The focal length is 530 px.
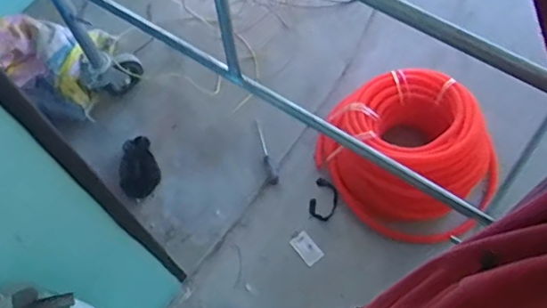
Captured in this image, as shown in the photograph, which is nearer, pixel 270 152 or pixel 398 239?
pixel 398 239

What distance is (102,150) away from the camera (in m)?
1.691

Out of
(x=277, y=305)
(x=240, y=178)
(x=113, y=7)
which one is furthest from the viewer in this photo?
(x=240, y=178)

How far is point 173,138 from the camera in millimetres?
1680

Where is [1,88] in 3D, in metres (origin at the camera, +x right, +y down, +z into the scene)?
(-0.300, -0.072, 0.589)

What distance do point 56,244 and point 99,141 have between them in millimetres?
448

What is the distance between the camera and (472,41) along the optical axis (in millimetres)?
643

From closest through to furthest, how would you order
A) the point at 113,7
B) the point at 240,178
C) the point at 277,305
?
the point at 113,7, the point at 277,305, the point at 240,178

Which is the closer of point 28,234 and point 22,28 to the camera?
point 28,234

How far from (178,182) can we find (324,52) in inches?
25.31

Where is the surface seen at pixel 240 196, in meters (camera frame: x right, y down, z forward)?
(-0.098, 0.124, 1.569)

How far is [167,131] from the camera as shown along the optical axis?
1.692m

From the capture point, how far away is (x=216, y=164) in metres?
1.630

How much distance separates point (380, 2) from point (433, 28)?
7.5 cm

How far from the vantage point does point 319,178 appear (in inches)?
62.97

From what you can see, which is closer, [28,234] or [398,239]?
[28,234]

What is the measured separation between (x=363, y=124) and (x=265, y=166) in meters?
0.317

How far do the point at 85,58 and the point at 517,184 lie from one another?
123.9 cm

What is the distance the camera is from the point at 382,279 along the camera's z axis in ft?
4.734

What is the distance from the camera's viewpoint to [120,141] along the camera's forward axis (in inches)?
66.78

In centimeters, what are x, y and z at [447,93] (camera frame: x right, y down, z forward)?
(48.1, -16.6, 147.5)

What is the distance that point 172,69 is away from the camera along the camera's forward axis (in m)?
1.705

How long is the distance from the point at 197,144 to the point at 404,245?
688mm
